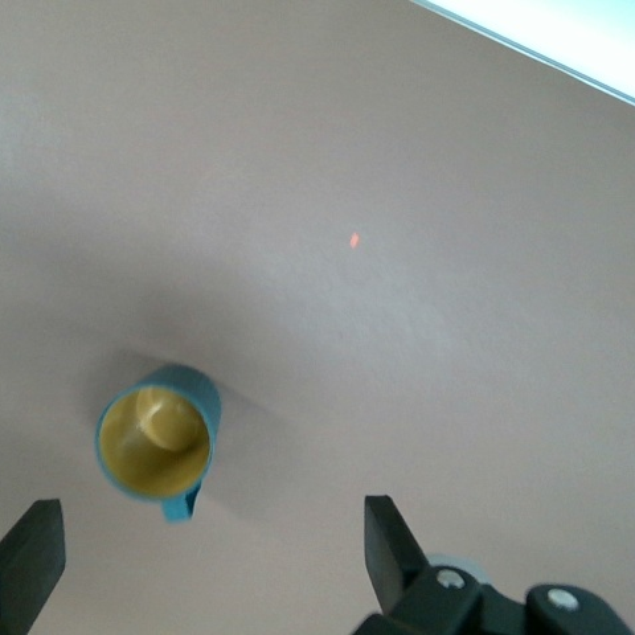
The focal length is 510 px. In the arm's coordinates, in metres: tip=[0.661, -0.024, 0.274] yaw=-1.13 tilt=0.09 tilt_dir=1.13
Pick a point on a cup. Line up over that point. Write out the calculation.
Cup: pixel (155, 443)
Spot straight below the gripper: (250, 374)
Error right in the image ≈ -0.080 m
Error up in the image ≈ -0.057 m
Image right, in the arm's axes = (cos(yaw), sin(yaw)) = (cos(-1.13), sin(-1.13)) = (0.427, -0.904)
Image up, in the arm's axes = (-sin(yaw), cos(yaw)) = (0.904, 0.427)
Move = error right × image right + error up × image up = -0.080 × (0.427, -0.904) + (-0.057) × (0.904, 0.427) = (-0.086, 0.048) m
Goal = tip + move = (0.661, -0.024) + (-0.086, 0.048) = (0.575, 0.024) m
Length of the move = √((-0.086)² + 0.048²) = 0.098 m
Lined up to begin with (within 0.02 m)? 0.098 ≥ 0.02, so no
